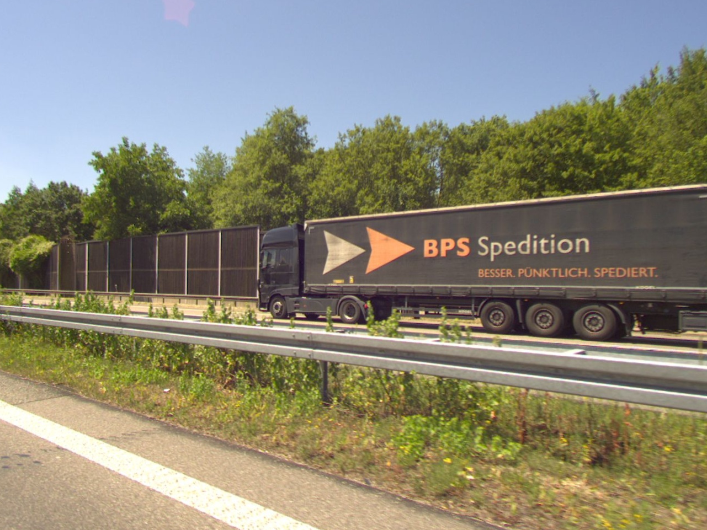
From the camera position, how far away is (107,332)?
8406 millimetres

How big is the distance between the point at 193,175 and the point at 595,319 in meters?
42.1

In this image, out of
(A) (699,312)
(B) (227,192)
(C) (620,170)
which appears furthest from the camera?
(B) (227,192)

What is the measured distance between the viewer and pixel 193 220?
45.9m

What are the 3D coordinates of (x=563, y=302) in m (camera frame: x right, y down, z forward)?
(6.03, 1.06, 16.73)

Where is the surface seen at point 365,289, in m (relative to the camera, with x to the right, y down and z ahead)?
(0.39, 0.87, 20.05)

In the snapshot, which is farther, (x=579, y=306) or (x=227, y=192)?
(x=227, y=192)

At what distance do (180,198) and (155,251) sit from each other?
237 inches

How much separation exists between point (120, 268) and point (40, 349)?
129 feet

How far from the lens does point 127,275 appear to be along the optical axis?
45787 millimetres

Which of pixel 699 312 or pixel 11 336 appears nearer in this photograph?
pixel 11 336

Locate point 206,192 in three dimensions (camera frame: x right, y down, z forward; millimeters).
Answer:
(-14227, -6830, 52016)

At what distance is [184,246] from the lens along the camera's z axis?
40970 millimetres

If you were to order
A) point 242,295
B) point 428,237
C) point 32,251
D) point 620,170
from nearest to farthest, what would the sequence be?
point 428,237, point 620,170, point 242,295, point 32,251

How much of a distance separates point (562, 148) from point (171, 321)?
71.8 ft

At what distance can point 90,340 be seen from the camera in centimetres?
912

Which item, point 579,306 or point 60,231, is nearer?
point 579,306

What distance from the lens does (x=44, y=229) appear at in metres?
59.5

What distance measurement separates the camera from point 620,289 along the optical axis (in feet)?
50.5

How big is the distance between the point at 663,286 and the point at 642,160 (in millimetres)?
11125

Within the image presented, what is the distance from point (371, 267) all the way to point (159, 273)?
92.3 feet

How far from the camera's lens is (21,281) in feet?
191

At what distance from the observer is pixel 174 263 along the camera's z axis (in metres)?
41.6
